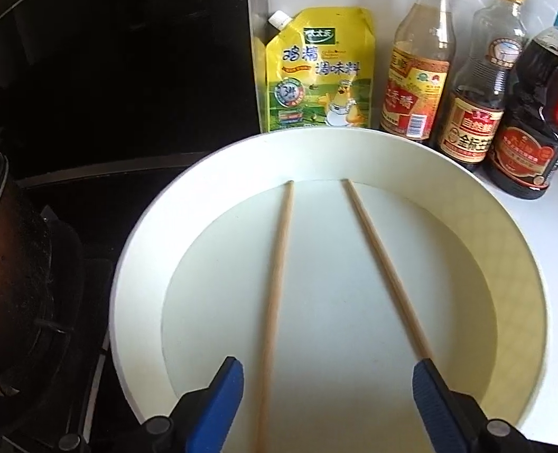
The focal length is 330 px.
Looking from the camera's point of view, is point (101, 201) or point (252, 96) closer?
point (252, 96)

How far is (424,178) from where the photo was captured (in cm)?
27.0

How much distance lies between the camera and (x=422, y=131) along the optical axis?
1.094ft

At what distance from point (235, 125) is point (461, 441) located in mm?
359

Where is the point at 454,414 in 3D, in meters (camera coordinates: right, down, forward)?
(0.046, 0.050, 0.067)

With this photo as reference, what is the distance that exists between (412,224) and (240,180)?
16.0 cm

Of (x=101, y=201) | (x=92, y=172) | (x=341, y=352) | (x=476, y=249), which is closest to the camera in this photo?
(x=341, y=352)

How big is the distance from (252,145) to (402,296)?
176mm

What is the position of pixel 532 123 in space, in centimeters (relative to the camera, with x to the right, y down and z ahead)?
(26.9, -13.0, 26.3)

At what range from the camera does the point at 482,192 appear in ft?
0.73

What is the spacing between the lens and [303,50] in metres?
0.34

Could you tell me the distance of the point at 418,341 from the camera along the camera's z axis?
0.20 meters

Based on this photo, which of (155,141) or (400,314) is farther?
(155,141)

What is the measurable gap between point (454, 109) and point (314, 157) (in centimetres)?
17.4

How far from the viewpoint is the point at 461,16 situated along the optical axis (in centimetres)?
24.9

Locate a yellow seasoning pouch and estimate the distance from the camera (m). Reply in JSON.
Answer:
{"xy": [316, 69], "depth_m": 0.354}

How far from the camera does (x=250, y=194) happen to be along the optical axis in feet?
1.01

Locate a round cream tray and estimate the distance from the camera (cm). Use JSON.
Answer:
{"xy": [514, 244], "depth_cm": 19.4}

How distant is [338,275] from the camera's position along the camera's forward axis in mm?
244
